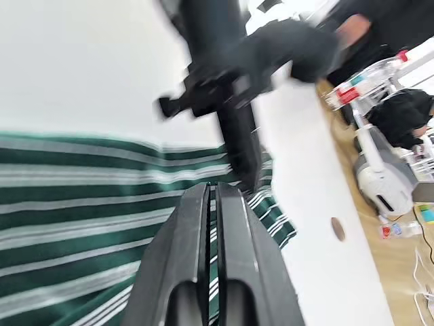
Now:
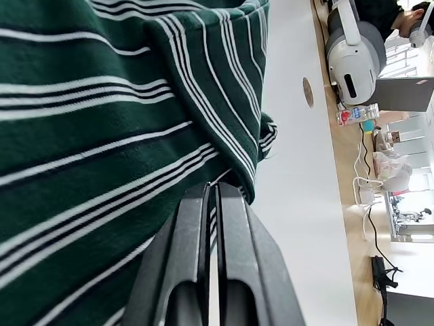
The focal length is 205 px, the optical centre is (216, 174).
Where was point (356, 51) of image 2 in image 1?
[382, 177]
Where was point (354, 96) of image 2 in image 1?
[392, 210]
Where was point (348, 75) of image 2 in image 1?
[380, 195]
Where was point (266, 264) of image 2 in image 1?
on the gripper
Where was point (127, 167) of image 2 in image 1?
out of view
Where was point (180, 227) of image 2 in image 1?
on the gripper
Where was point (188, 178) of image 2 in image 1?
out of view
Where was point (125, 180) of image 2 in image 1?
out of view
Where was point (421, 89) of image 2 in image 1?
out of view
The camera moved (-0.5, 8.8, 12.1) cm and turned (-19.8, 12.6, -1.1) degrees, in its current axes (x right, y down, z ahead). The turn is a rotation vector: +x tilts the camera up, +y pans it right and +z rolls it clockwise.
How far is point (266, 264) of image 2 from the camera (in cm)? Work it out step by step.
In image 1: it moves with the camera, so can't triangulate
Depth by eye ≈ 5.6 cm
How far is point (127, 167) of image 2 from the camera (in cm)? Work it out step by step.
In image 1: out of view, so can't triangulate
Depth by eye ≈ 8.4 cm
